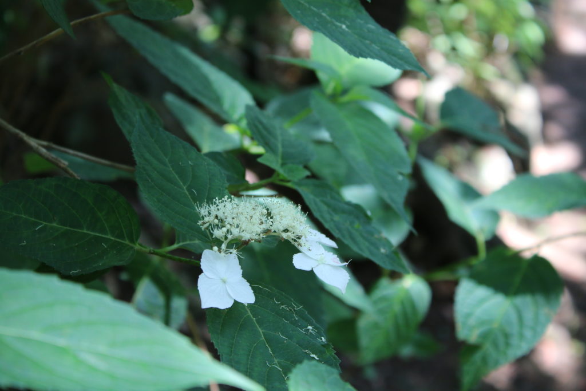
ok so the green leaf seen at (186, 70) and the green stem seen at (166, 255), which one is further away from the camera in this shot
Answer in JSON.

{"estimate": "green leaf"}

Tell me the distance between the camera and the four-petaled white flower seen at (321, 260). I need it in cm. Answer in JSON.

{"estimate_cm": 37.0}

I need to know which is nearer the camera, the hydrangea flower cluster seen at (255, 228) or the thin twig seen at (84, 155). Answer in JSON.

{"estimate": "hydrangea flower cluster"}

How far away does point (205, 82) sit from the point where this was shot? I need it in cm. Answer in JSON.

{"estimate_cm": 53.3}

What depth does the camera see point (38, 220) at? I need it in cm. Answer in JSON.

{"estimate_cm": 36.7}

Depth comparison between point (62, 251) and point (349, 114): which is farther? Answer in JSON.

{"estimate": "point (349, 114)"}

The green stem seen at (166, 255) is how far from the four-petaled white flower seen at (321, 260)? I need it in cm. Answer in JSON.

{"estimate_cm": 7.2}

How much distance lies between the green leaf seen at (186, 70) and the thin twig seen at (84, 155), point to point? I need it in cm. Answer in JSON.

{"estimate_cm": 11.0}

